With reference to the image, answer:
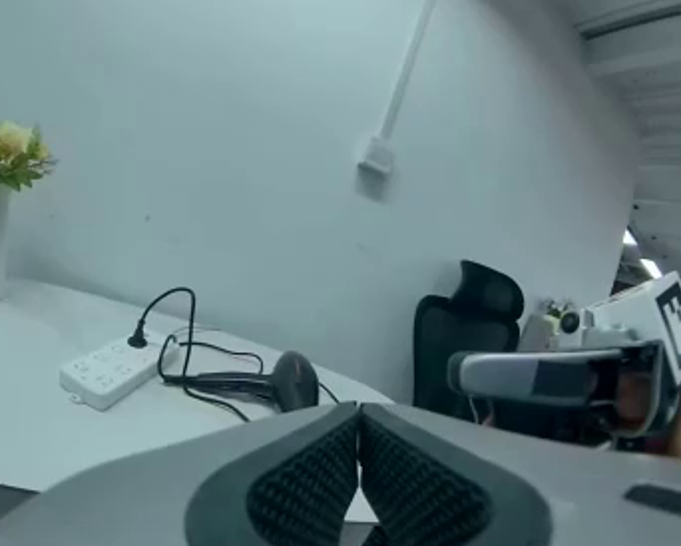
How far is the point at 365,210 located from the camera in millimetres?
863

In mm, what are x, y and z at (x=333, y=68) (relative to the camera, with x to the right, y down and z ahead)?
(-25, -574, 741)

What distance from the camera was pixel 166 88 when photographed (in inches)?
24.29

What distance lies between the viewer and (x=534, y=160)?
1.071m

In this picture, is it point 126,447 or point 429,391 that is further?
point 429,391

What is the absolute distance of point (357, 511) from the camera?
33.3 cm

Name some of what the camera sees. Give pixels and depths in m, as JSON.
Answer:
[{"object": "strip", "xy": [112, 377], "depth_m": 0.379}]

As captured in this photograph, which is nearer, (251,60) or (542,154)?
(251,60)

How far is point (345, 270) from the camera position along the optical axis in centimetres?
88.0

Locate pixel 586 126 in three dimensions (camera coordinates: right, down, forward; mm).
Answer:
(1271, -750, 1171)

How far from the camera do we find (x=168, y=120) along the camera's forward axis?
638mm

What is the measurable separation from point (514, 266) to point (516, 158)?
1.456 ft

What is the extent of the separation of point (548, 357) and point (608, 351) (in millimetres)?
48

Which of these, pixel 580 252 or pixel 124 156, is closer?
pixel 124 156

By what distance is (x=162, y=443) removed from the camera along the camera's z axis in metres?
0.349

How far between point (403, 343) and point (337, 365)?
242 millimetres

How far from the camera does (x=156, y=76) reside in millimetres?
600

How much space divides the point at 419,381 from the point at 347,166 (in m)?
0.663
